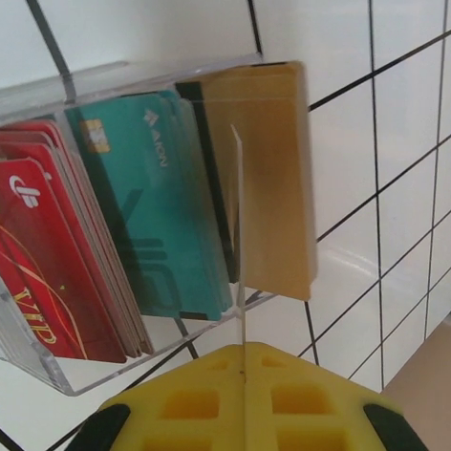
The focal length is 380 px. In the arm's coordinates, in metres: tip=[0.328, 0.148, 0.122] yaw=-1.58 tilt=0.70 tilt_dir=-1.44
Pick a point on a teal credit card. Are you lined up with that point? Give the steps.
Teal credit card: at (137, 140)
Where the gripper would land if lowered straight down: (128, 271)
Gap right in the image ≈ 0.004 m
Gap up in the image ≈ 0.049 m
Image right, in the arm's axes = (cos(yaw), sin(yaw)) = (cos(-1.58), sin(-1.58)) = (-0.009, -1.000)
Image up, in the arm's axes = (-sin(yaw), cos(yaw)) = (1.000, -0.009)
Move = gap right · image right + gap up · image up = 0.004 · (-0.009, -1.000) + 0.049 · (1.000, -0.009) = (0.049, -0.004) m
New position = tip + move = (0.328, 0.148) + (0.049, -0.004) = (0.377, 0.144) m
Length of the move = √(0.049² + (-0.004)²) = 0.049 m
Lined up (within 0.02 m)? 0.049 ≥ 0.02, so no
